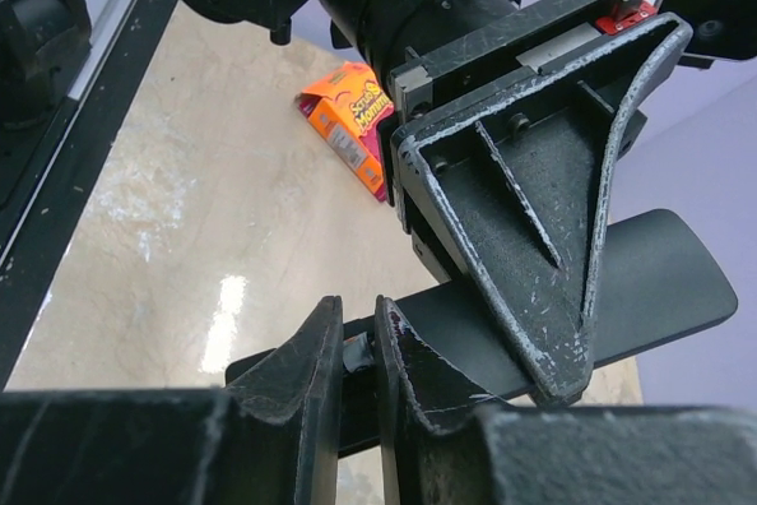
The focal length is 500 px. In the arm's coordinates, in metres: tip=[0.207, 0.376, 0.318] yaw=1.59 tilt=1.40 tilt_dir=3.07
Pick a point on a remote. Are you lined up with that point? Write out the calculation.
Remote: pixel (659, 281)
Where the gripper would land if lowered straight down: (178, 436)
Gap right in the image ≈ 0.072 m
Gap up in the image ≈ 0.004 m
Image right, in the arm's axes = (cos(yaw), sin(yaw)) = (cos(1.59), sin(1.59)) = (-0.019, 1.000)
Image up, in the arm's axes = (-sin(yaw), cos(yaw)) = (-1.000, -0.019)
Move = gap right · image right + gap up · image up = 0.072 · (-0.019, 1.000) + 0.004 · (-1.000, -0.019) = (-0.005, 0.072) m
New position = tip + move = (0.207, 0.376) + (-0.005, 0.072) = (0.202, 0.448) m
Distance to move = √((-0.005)² + 0.072²) = 0.072 m
Lined up (within 0.02 m)? 0.072 ≥ 0.02, so no
